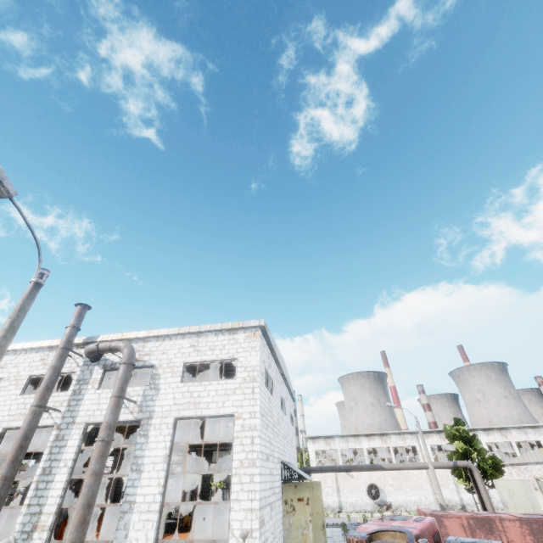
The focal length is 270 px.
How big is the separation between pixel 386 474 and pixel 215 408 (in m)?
43.2

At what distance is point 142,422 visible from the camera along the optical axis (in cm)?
1260

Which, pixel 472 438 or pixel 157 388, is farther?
pixel 472 438

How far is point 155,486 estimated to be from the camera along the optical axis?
1105 cm

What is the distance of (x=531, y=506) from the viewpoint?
803 inches

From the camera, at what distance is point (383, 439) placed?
145 feet

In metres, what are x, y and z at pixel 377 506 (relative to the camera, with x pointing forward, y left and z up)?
(39.62, -15.54, -34.24)

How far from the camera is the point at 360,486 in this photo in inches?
1624

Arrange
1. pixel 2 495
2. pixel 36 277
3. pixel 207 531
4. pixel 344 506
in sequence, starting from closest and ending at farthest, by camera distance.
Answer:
pixel 36 277
pixel 2 495
pixel 207 531
pixel 344 506

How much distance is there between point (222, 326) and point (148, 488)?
7.29 meters

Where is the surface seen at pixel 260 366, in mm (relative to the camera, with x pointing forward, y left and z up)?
(13492, 569, -4701)

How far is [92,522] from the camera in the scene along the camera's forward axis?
21.9 metres

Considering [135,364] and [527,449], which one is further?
[527,449]

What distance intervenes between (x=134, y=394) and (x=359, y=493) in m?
43.5

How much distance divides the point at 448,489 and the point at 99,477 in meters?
49.4

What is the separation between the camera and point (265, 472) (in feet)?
39.4

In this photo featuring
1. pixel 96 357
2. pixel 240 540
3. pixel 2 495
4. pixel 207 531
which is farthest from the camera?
pixel 207 531

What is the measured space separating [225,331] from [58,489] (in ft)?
31.1

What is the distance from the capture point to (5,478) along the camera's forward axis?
36.2 ft

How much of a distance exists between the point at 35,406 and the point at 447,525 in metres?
19.0

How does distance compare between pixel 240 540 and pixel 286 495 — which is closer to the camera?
pixel 240 540

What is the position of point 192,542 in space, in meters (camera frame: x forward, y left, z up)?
(9.98, 2.92, -9.96)

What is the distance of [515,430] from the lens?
42.2 meters
